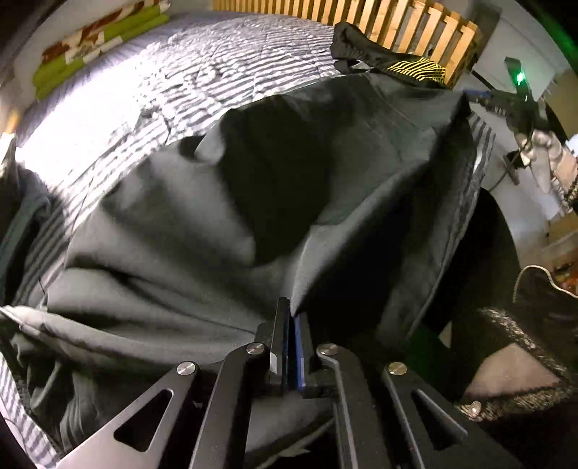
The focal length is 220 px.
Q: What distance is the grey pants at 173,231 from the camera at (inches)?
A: 6.0 inches.
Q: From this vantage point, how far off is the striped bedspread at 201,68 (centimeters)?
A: 30.8 centimeters.
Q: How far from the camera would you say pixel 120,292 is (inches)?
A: 5.3 inches.
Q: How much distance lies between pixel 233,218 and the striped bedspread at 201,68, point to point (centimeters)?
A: 38.5 centimeters.
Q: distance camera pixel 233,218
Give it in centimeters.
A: 15.4 centimeters.
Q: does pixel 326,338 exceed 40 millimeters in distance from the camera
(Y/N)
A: Y.
